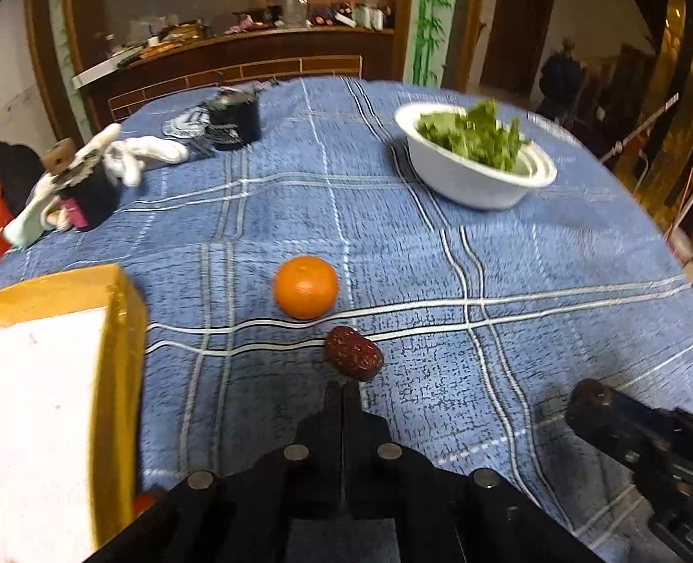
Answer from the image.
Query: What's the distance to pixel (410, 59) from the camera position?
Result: 957mm.
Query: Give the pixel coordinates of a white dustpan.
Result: Not visible.
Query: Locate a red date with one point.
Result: (355, 353)
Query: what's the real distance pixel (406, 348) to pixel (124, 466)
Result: 157mm.
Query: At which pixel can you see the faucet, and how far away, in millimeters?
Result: Not in this picture.
